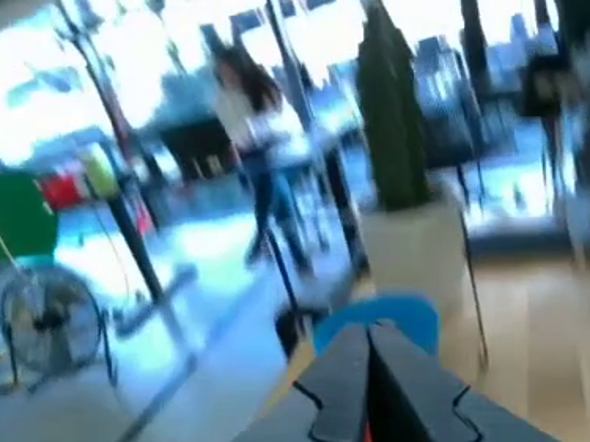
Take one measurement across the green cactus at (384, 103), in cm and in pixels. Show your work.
Actual size ≈ 6.2 cm
Edge pixels: (361, 107), (415, 98)
Size in the image = √((415 − 361)² + (107 − 98)²) = 55 px
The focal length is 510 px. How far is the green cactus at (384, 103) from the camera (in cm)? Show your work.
Depth = focal length × actual size ÷ size in the image = 510 × 6.2 ÷ 55 = 57.5 cm
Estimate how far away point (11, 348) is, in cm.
253.7
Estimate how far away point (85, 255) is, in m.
3.735
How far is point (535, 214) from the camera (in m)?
0.798
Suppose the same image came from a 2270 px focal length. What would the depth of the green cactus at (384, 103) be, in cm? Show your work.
Depth = focal length × actual size ÷ size in the image = 2270 × 6.2 ÷ 55 = 255.9 cm
